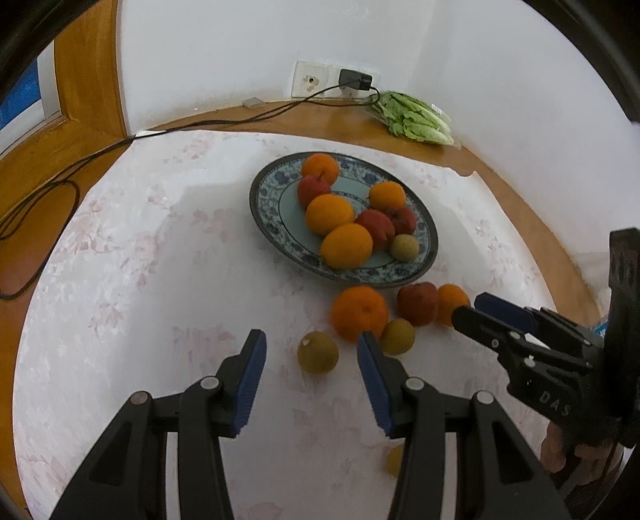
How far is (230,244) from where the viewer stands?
181mm

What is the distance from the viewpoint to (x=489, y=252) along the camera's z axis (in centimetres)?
24.3

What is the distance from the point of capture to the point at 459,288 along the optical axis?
0.17 meters

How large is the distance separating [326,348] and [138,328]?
0.397 feet

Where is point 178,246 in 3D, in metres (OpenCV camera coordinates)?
(-0.101, -0.020, 0.170)

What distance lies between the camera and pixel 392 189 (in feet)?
0.69

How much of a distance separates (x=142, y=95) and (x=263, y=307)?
15.20 inches

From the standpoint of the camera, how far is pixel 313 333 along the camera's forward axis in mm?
139

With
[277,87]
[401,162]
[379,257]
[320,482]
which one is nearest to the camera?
[320,482]

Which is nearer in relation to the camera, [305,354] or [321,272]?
[305,354]

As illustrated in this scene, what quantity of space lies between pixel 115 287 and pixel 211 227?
0.09 m

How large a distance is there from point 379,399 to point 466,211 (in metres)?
0.32

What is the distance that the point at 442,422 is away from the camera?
54mm

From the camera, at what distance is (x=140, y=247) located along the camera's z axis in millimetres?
162

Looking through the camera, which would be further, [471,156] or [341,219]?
[471,156]

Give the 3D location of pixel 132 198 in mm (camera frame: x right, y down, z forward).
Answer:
(-177, -74, 190)

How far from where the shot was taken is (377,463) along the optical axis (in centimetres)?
11.1

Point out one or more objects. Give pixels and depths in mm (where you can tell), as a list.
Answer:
- plugged charger [354,80]: 402 mm
- black cable [78,193]
- blue patterned plate [266,208]: 196 mm
- red apple [417,303]: 153 mm
